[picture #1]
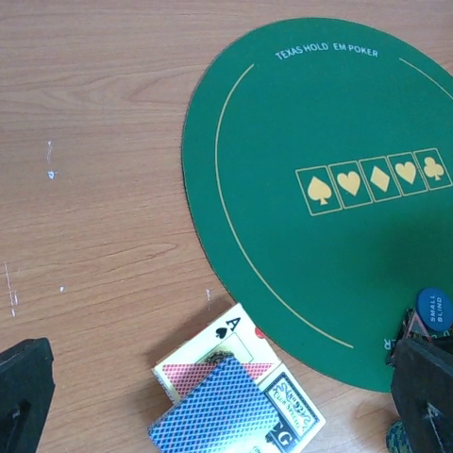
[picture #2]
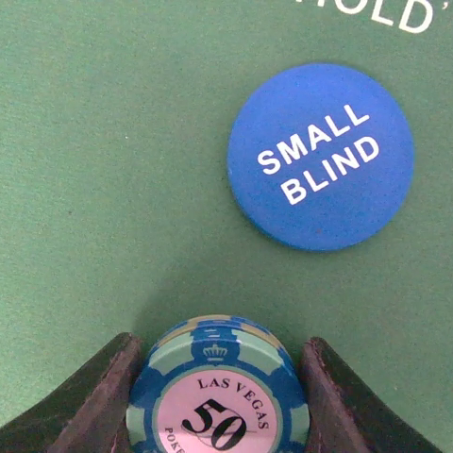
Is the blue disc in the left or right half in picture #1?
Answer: right
